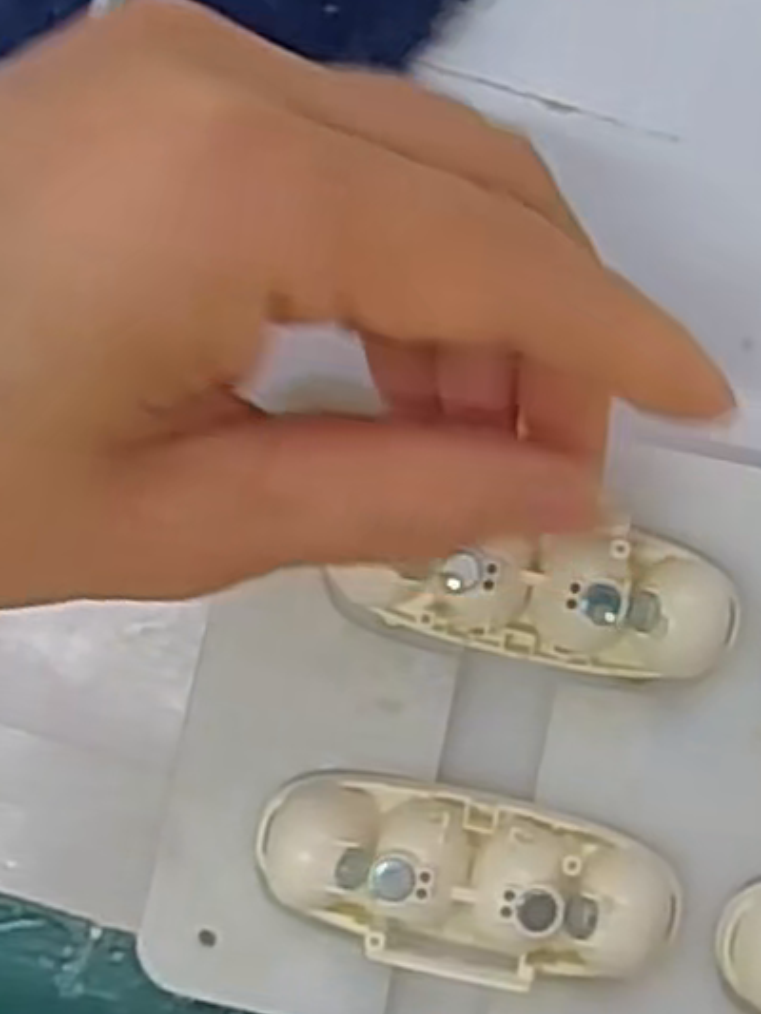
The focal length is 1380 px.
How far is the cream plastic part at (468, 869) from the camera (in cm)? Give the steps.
Edges: (255, 842), (678, 924)
Real size ≈ 6.5 cm
Size in the image = √((678 − 255)² + (924 − 842)²) = 431 px
Distance from the camera = focal length × real size / size in the image = 1380 × 6.5 / 431 = 20.8 cm
